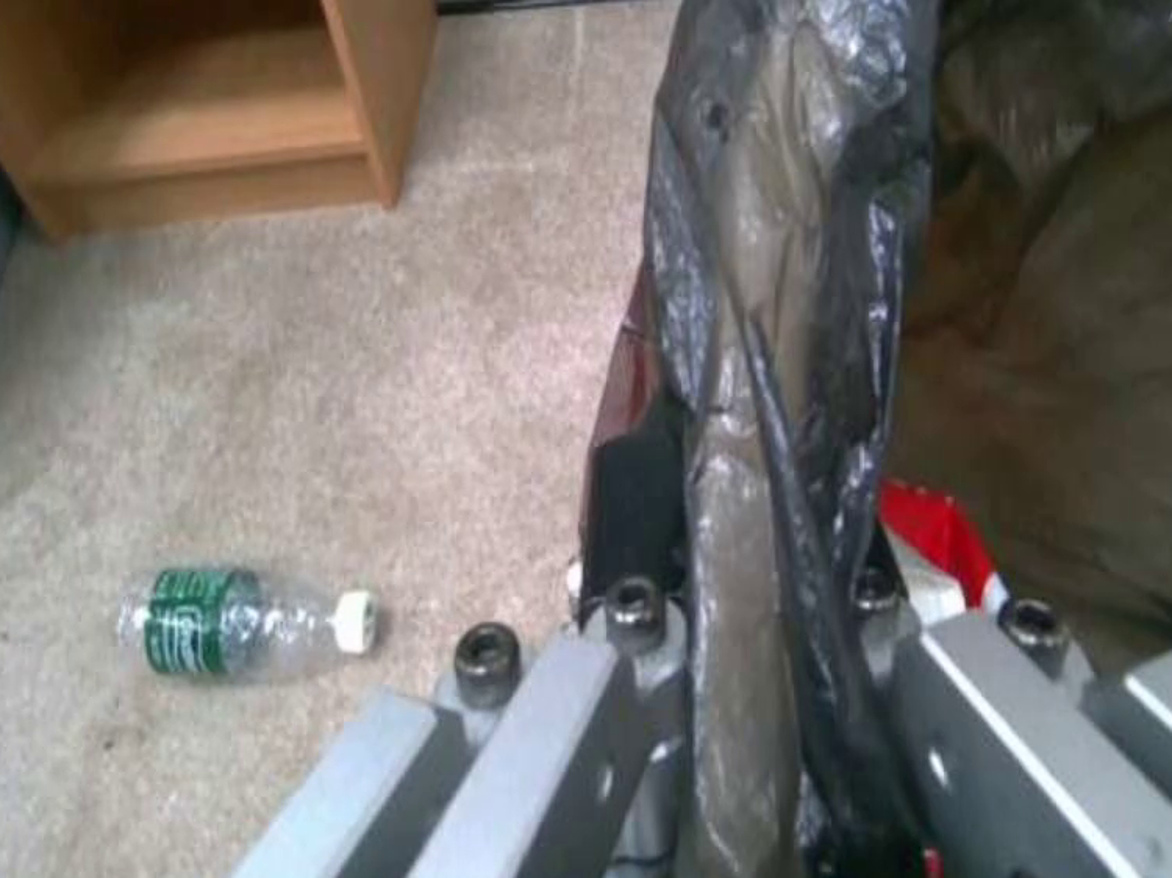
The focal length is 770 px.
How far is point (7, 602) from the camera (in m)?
0.630
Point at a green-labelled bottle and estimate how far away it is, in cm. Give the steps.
Location: (228, 621)
Edge pixels: (120, 611), (378, 640)
Apparent span = sqrt((378 - 120)^2 + (640 - 611)^2) = 260 px
Actual span ≈ 20.4 cm
Depth = focal length * actual span / apparent span = 770 * 20.4 / 260 = 60.4 cm
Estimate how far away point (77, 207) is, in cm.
87.6
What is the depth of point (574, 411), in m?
0.718
